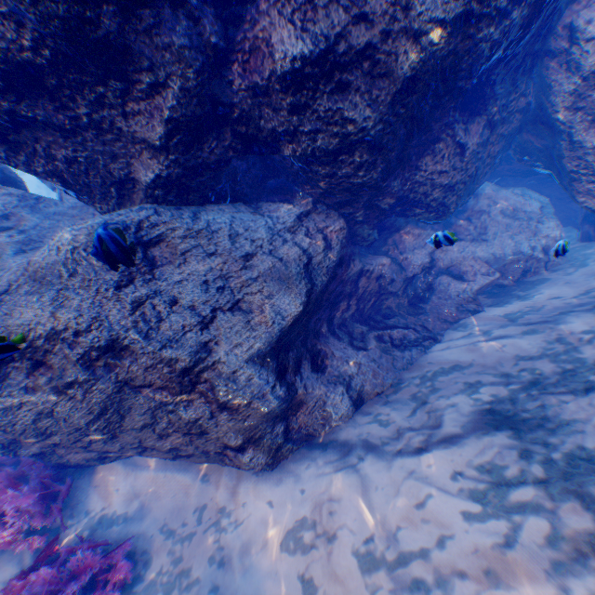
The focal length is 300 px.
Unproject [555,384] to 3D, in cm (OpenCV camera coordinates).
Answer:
(291, 98, 335)

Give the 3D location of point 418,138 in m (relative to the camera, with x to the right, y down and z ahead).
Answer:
(1.77, -2.32, 4.33)

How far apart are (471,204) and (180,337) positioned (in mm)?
7657

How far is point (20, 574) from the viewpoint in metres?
3.97

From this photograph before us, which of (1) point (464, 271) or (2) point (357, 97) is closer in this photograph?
(2) point (357, 97)

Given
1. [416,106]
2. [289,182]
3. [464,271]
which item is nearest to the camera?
[416,106]

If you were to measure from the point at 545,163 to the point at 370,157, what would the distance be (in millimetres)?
4478

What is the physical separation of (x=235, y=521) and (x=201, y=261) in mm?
3358

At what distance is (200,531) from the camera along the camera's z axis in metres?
3.92

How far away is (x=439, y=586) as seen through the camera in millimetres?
2215

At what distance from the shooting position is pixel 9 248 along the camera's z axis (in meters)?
4.14

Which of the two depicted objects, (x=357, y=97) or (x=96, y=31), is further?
(x=357, y=97)

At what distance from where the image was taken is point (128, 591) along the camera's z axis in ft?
11.9

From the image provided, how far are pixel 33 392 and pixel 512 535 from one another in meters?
4.86

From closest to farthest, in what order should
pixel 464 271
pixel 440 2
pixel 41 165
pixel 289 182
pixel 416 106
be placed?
1. pixel 440 2
2. pixel 41 165
3. pixel 416 106
4. pixel 289 182
5. pixel 464 271

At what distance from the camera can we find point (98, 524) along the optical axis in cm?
434

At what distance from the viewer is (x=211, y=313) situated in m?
3.72

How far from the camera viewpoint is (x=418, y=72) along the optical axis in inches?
133

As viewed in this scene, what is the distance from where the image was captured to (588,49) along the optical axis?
4.29 meters

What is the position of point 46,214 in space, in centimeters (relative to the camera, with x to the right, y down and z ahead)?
(-407, -135, 483)

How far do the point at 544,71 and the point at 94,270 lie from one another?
7.28 meters

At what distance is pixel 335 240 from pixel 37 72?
380 cm

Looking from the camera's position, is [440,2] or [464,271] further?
[464,271]
